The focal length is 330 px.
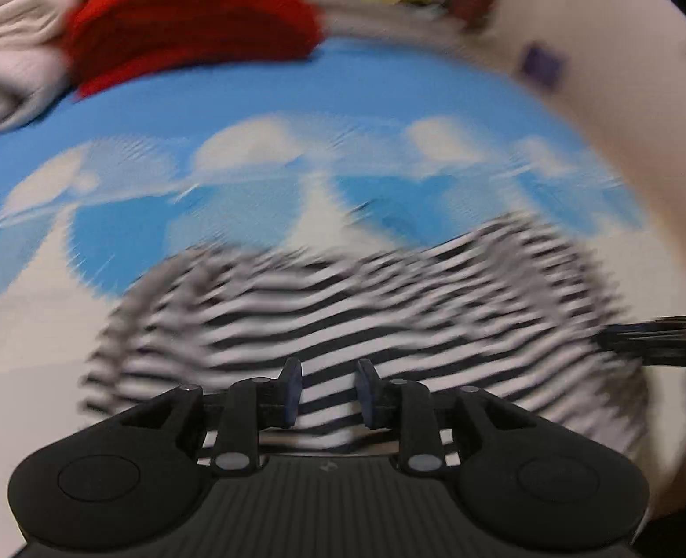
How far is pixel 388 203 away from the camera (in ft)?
1.17

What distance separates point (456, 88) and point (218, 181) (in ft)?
2.32

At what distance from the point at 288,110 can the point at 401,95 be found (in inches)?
10.44

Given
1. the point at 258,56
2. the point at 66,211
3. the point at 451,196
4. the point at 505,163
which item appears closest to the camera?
the point at 66,211

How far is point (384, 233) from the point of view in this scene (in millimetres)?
324

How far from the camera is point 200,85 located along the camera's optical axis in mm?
502

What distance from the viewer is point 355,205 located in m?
0.34

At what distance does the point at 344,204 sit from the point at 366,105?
29.1 centimetres

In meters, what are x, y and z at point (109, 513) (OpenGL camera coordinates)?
(-0.040, -0.041, -0.035)

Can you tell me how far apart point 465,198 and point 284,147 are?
0.24 m

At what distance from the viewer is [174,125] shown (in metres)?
0.40

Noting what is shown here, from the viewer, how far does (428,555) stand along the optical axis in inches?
1.40

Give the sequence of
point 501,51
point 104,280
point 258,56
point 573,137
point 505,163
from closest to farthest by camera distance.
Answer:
point 104,280
point 505,163
point 258,56
point 573,137
point 501,51

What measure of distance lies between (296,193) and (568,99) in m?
1.50

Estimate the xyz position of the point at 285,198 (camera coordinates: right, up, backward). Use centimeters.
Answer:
(-6.0, 8.4, -33.2)

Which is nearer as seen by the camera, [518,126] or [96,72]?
[96,72]

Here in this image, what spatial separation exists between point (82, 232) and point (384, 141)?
40.8cm

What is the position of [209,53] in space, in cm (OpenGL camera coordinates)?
(-27.8, 48.2, -53.4)

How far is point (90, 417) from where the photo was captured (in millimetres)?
168

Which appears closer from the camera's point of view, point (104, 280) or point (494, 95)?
point (104, 280)

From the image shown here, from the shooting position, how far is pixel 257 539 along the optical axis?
3.9cm

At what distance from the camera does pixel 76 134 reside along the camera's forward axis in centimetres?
37.2

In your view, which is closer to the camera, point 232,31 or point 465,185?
point 465,185
